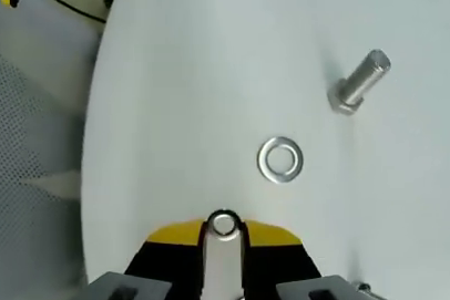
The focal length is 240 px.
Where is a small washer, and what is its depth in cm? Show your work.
Position in the image: (275, 143)
Opposite edges: (266, 141), (293, 178)
Size in the image = sqrt((293 - 266)^2 + (178 - 141)^2) = 46 px
Physical size: about 3.5 cm
Depth = focal length * physical size / size in the image = 240 * 3.5 / 46 = 18.3 cm
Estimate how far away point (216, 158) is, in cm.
17.3
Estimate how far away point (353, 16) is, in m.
0.220
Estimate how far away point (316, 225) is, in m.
0.151
